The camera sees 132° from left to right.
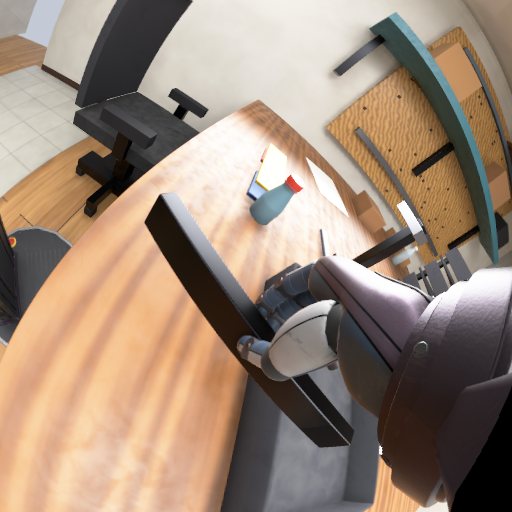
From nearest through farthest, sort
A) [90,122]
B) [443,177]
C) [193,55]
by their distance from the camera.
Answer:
[90,122] → [193,55] → [443,177]

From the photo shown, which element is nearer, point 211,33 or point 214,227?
point 214,227

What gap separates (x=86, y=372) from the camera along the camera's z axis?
0.165 metres

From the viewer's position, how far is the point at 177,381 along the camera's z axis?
0.229 meters

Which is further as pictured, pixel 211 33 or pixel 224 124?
pixel 211 33

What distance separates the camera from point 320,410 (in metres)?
0.135

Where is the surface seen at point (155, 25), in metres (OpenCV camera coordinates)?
(-0.491, -1.126, 0.579)

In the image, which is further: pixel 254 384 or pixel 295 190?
pixel 295 190

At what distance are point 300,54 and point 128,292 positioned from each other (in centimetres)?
173.5

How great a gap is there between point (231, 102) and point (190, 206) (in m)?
1.498

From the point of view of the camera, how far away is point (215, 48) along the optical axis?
3.620 ft

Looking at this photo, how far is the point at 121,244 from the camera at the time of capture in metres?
0.267

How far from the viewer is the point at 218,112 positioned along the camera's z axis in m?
1.488

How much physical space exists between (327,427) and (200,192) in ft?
1.408

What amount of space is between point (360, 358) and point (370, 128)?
1.780m

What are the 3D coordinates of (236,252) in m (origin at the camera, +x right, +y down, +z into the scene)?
(-0.036, -0.006, 0.411)

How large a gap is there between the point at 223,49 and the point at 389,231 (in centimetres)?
199.2

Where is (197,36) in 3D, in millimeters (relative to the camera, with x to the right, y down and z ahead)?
(-432, -1622, 1028)

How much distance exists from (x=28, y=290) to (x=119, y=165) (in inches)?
34.83

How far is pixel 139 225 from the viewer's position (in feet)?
0.985

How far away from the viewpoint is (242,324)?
0.465ft

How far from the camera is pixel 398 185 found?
1523 mm

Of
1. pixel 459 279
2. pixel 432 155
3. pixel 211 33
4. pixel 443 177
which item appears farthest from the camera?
pixel 443 177
